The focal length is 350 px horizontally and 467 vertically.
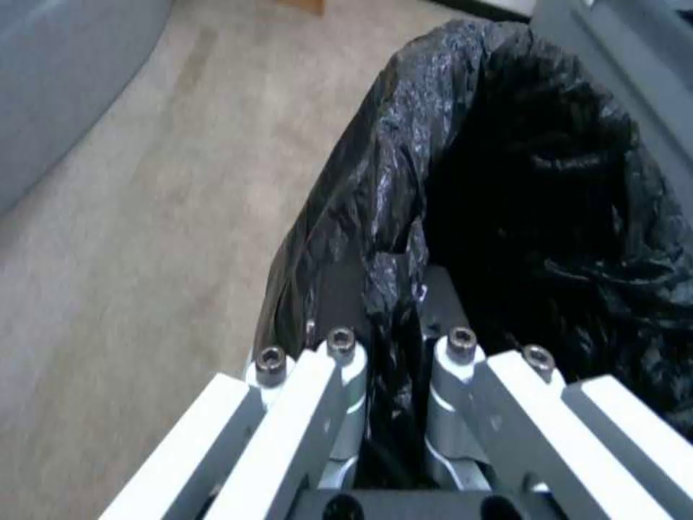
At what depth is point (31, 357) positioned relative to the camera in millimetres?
439

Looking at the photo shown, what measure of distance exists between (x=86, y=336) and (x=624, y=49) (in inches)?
49.69

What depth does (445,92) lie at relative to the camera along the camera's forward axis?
137 millimetres

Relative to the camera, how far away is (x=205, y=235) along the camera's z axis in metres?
0.594

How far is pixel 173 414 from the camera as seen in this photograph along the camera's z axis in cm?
44.7

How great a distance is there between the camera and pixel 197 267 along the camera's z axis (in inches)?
22.07

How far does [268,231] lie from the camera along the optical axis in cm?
63.2

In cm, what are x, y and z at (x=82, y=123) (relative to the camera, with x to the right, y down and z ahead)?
(-47.6, -18.4, 62.5)

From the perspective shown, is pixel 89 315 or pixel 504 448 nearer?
pixel 504 448

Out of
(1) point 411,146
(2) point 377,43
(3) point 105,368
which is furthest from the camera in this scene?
(2) point 377,43

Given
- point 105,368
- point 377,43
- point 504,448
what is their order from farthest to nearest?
point 377,43 > point 105,368 > point 504,448

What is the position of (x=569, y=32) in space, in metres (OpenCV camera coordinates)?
(0.716, -0.556, 1.145)

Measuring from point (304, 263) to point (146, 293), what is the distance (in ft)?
1.605

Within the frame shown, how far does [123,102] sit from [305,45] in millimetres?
492

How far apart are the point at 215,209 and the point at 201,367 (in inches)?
9.14

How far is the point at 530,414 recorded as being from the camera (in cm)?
6.7

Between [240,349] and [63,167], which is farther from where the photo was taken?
[63,167]

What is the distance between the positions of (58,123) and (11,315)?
0.836 ft

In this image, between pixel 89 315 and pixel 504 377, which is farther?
pixel 89 315

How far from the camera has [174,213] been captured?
0.603 meters

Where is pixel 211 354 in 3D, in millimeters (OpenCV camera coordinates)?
(-193, 100, 497)

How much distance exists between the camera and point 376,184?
111 millimetres

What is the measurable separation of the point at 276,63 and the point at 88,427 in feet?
2.438
